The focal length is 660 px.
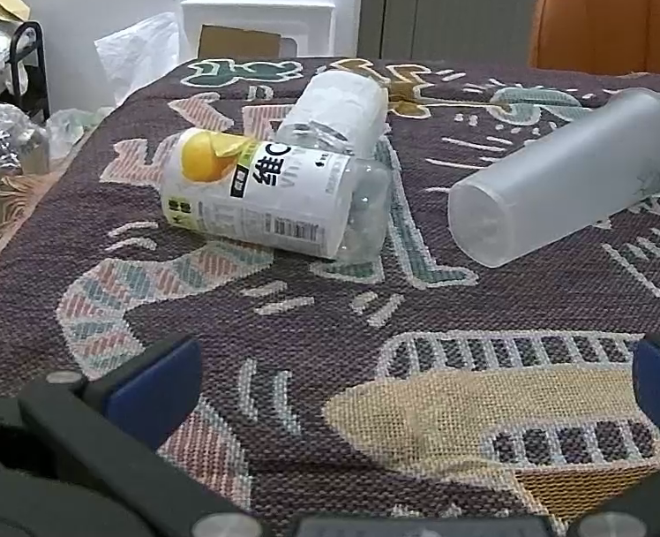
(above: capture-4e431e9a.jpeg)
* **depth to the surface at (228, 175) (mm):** 365
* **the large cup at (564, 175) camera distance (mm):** 388
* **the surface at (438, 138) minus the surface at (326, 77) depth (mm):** 82
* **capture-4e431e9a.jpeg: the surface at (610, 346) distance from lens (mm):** 330
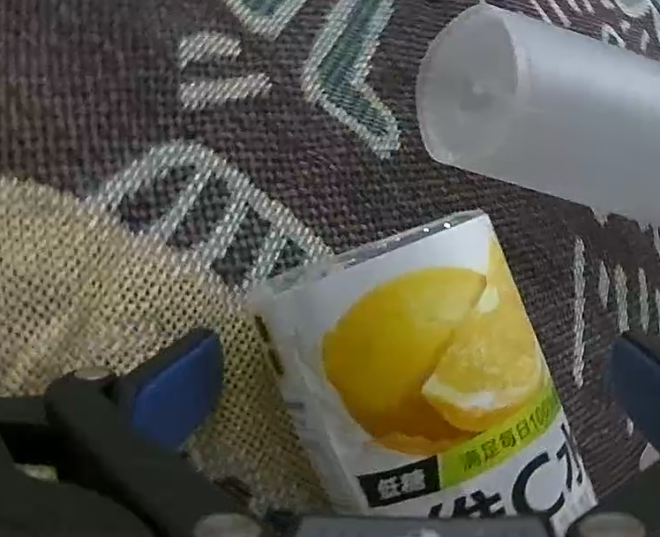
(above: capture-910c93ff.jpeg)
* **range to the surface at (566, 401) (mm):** 238
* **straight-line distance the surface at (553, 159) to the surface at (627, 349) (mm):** 109
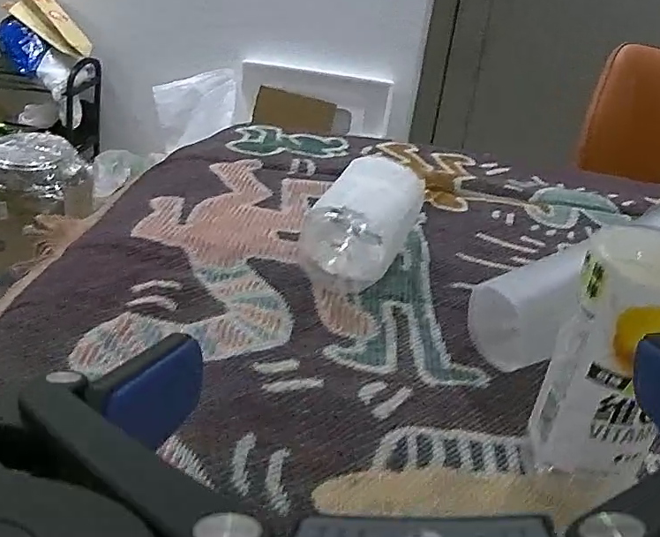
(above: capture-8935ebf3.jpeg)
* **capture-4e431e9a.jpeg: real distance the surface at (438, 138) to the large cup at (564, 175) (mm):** 172
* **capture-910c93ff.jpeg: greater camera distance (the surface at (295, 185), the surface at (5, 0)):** surface at (295, 185)
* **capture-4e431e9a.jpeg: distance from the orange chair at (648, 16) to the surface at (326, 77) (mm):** 768
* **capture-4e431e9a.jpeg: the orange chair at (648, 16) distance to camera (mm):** 942
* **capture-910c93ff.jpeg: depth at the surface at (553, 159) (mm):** 224
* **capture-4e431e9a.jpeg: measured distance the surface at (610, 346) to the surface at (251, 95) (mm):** 416
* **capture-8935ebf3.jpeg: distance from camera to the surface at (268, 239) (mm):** 486
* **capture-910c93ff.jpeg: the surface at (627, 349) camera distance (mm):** 133
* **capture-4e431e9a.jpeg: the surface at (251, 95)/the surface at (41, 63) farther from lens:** surface at (41, 63)
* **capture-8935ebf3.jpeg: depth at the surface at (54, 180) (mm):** 1356
